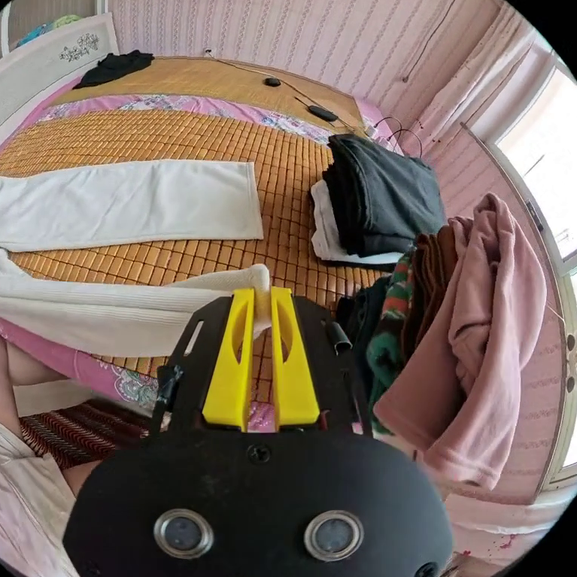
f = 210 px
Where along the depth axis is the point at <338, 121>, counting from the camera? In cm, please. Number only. 77.8
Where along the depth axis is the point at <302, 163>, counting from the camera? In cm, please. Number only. 55.4
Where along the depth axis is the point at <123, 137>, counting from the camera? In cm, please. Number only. 40.3
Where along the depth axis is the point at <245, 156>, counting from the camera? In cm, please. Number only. 49.8
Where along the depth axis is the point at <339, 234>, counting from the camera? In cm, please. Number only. 40.8
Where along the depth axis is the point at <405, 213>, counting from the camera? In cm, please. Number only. 34.9
